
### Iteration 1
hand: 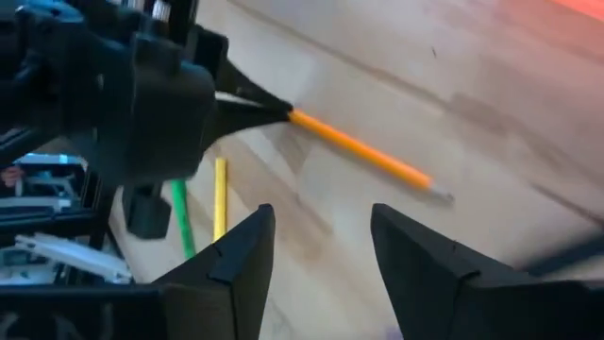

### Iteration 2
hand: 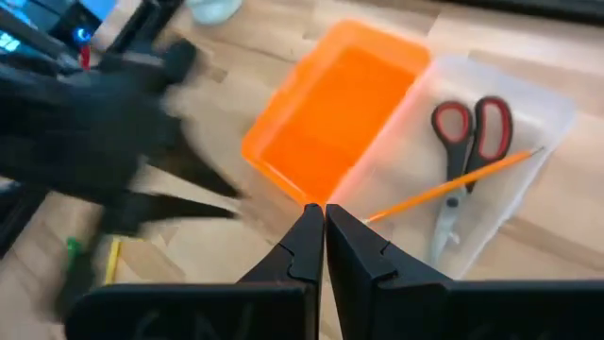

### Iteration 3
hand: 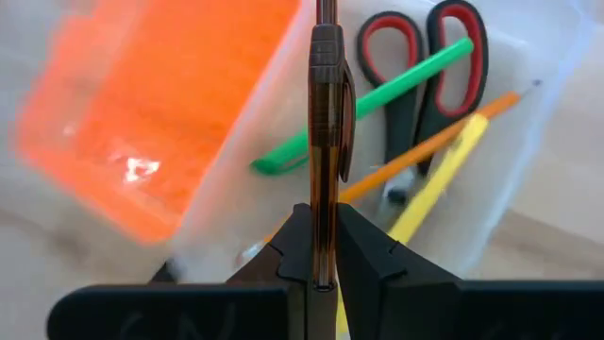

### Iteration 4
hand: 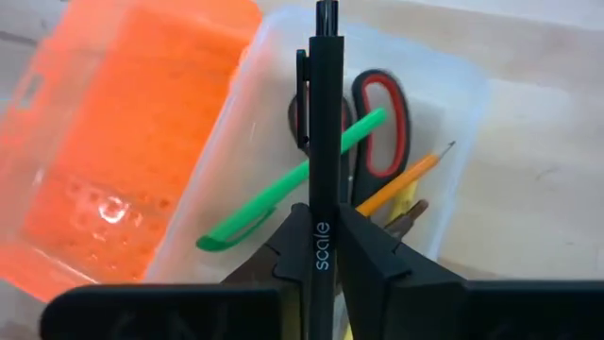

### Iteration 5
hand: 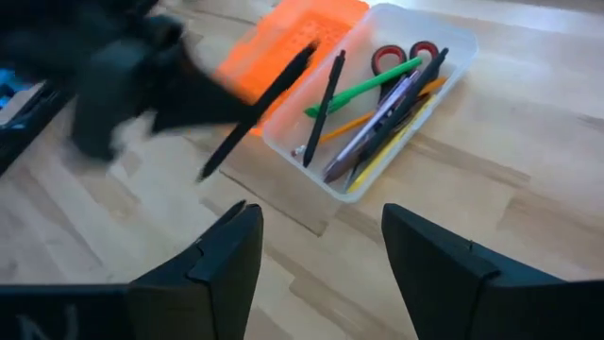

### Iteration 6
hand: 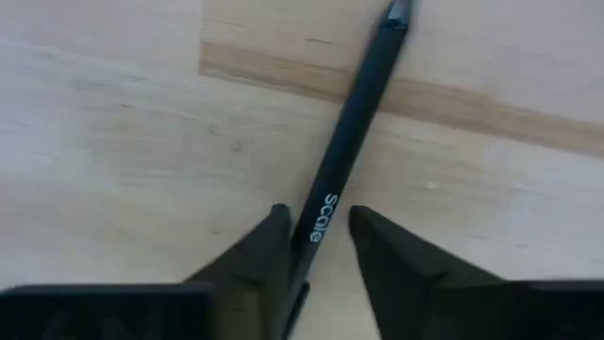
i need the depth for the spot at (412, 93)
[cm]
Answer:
8.8 cm
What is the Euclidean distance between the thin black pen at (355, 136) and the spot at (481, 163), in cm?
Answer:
4.1 cm
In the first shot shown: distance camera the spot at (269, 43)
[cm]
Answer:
24.6 cm
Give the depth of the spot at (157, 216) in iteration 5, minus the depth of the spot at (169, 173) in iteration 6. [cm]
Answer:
28.8 cm
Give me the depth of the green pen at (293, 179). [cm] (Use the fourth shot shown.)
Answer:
18.6 cm
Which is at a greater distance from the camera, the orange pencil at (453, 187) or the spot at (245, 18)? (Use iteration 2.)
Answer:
The spot at (245, 18)
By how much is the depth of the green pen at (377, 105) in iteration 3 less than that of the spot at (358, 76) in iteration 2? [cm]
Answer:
21.5 cm
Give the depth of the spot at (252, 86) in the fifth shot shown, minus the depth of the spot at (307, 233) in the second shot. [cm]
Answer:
34.4 cm
